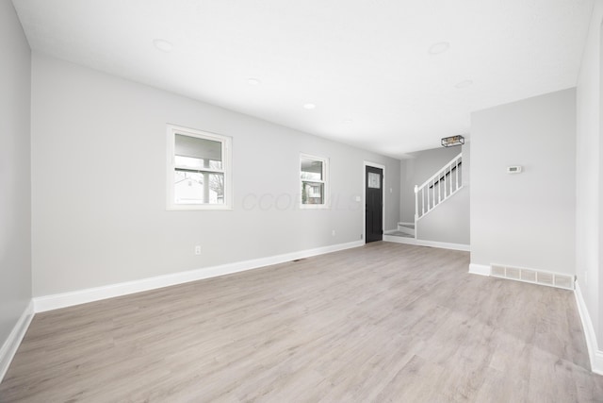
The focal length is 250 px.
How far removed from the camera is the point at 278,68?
2.76 metres

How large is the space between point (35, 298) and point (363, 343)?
128 inches

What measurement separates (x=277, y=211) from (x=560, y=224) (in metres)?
4.15

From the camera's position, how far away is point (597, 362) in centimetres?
164

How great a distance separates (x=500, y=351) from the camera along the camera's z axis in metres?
1.86

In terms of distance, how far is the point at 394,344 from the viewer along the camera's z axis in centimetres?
196

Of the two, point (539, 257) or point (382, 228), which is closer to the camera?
point (539, 257)

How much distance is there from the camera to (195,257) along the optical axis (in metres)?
3.60

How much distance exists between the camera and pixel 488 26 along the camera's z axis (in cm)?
208

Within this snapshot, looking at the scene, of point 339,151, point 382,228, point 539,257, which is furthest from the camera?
point 382,228

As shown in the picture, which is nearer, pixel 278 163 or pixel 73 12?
pixel 73 12

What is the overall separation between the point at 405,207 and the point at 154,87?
7812 mm

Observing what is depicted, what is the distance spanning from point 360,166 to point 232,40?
501 cm

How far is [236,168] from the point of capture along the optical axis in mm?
4074

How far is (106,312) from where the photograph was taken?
8.23 feet

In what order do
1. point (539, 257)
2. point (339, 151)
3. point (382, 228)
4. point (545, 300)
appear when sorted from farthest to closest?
point (382, 228), point (339, 151), point (539, 257), point (545, 300)

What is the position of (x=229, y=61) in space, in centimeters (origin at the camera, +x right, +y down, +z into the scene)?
(-78, -150, 264)

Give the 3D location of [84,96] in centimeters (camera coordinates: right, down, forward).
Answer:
(-246, -118, 278)

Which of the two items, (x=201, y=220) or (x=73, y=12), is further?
(x=201, y=220)

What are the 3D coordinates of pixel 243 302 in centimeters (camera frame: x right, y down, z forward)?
(-66, 115, 280)

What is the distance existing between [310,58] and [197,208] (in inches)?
99.5

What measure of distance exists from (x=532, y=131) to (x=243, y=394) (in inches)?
182

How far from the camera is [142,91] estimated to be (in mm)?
3166
